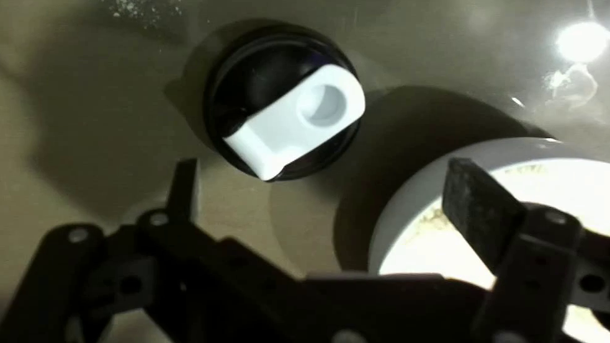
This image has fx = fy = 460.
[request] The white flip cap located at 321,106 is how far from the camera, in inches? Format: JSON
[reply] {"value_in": 10.3}
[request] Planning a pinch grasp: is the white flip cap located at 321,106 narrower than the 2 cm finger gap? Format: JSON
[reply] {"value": false}
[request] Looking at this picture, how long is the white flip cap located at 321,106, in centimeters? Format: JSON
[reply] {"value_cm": 7.8}
